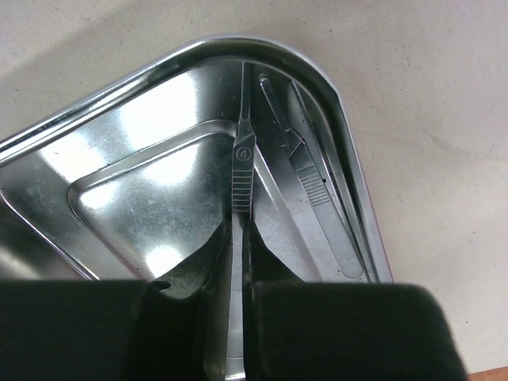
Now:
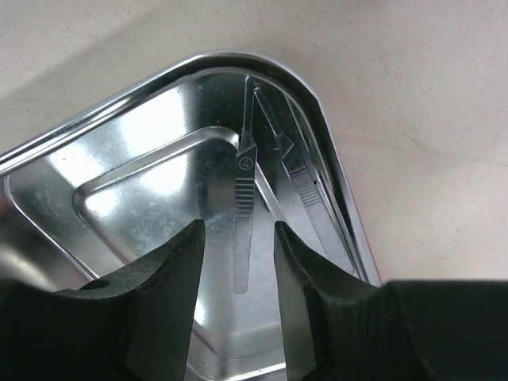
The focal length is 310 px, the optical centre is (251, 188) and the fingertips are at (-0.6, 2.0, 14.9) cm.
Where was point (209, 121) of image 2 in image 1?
[213, 114]
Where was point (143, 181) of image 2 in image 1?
[141, 177]
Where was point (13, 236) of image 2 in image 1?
[3, 235]
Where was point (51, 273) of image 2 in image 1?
[46, 273]
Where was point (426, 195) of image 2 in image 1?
[443, 196]
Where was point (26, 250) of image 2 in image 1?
[19, 249]
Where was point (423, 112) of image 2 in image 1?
[446, 107]
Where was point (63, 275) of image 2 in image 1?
[58, 275]
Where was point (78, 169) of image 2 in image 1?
[71, 164]
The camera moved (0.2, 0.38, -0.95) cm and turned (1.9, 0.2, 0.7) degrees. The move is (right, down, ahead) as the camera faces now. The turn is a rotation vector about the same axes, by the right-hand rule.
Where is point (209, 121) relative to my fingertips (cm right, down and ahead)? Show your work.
Match in image 1: (213, 114)
Lens distortion: small
Corrected for the turn = (213, 114) rotated by (-1.9, -0.2, -0.7) degrees = (211, 125)
Shift in y = 125 − 121 = 4 px, too small to triangulate
Depth ≈ 13.1 cm
Right of the camera = (x − centre x) × depth / focal length = (209 − 251) × 13.1 / 310 = -1.8 cm
Down from the camera = (y − centre y) × depth / focal length = (121 − 188) × 13.1 / 310 = -2.8 cm
Offset = (right, down, depth) − fingertips = (-1.8, -2.8, 13.1) − (-0.6, 2.0, 14.9) = (-1.2, -4.8, -1.8) cm
Would closing now pinch that exact spot? no
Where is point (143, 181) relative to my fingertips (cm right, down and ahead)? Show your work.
Match in image 1: (141, 177)
Lens distortion: small
Corrected for the turn = (141, 177) rotated by (-1.9, -0.2, -0.7) degrees = (140, 189)
Shift in y = 189 − 181 = 8 px, too small to triangulate
Depth ≈ 14.5 cm
Right of the camera = (x − centre x) × depth / focal length = (143 − 251) × 14.5 / 310 = -5.1 cm
Down from the camera = (y − centre y) × depth / focal length = (181 − 188) × 14.5 / 310 = -0.3 cm
Offset = (right, down, depth) − fingertips = (-5.1, -0.3, 14.5) − (-0.6, 2.0, 14.9) = (-4.5, -2.3, -0.4) cm
Would closing now pinch that exact spot? maybe
